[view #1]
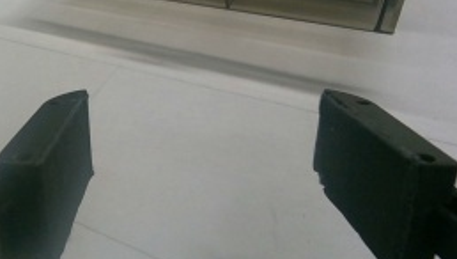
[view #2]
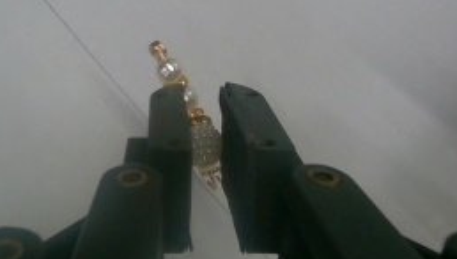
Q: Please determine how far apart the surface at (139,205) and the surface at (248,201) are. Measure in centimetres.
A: 2.5 cm
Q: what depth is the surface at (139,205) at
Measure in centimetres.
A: 6.3 cm
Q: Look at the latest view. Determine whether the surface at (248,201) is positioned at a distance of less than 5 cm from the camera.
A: No
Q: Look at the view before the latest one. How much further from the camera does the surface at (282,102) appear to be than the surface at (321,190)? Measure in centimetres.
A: 3.4 cm
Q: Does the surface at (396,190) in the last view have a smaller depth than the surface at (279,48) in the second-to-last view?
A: Yes
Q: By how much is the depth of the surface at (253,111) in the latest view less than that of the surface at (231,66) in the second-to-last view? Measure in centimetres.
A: 12.9 cm
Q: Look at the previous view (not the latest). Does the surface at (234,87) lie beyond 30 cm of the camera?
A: No
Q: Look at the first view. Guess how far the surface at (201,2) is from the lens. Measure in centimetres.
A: 20.2 cm
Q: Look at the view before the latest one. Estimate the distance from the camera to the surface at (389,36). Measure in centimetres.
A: 23.3 cm
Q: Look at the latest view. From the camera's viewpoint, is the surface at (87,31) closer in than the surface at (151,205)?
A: No
